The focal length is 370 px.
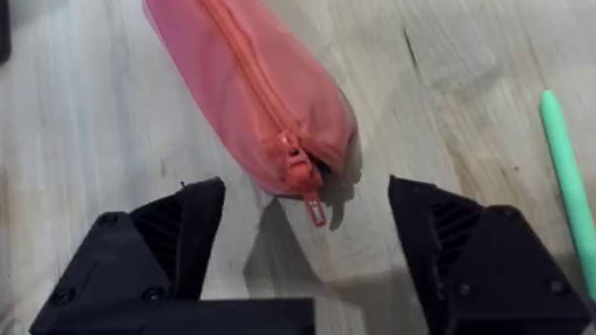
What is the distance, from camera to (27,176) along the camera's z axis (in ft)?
1.18

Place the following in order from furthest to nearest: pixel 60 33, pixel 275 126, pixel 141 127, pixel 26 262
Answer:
pixel 60 33 → pixel 26 262 → pixel 141 127 → pixel 275 126

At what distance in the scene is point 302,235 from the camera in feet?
0.83

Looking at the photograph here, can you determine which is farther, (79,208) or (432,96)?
(79,208)

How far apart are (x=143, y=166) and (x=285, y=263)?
5.88 inches

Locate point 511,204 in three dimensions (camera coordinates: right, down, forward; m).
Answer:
(0.124, 0.022, 0.211)

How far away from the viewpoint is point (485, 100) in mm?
222

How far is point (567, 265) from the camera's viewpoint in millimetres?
197

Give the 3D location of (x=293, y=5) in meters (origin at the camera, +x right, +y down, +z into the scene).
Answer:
(-0.003, -0.125, 0.280)

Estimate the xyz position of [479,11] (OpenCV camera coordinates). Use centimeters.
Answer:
(11.6, -10.0, 23.1)

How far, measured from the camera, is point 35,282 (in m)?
0.34

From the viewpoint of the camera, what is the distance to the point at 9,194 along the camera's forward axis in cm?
36.4

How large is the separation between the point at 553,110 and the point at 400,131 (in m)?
0.09

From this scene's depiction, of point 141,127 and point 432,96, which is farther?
point 141,127

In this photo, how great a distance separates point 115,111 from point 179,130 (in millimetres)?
74

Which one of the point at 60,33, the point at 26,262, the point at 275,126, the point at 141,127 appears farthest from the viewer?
the point at 60,33

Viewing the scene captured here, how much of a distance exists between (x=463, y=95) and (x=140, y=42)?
275mm

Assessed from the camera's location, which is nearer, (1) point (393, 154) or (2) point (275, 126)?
(2) point (275, 126)

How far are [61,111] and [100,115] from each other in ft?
0.17

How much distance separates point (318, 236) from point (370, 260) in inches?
1.48

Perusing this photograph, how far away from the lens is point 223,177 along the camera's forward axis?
280 mm

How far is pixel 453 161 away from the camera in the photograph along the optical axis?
0.736 ft

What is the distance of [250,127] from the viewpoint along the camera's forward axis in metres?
0.19
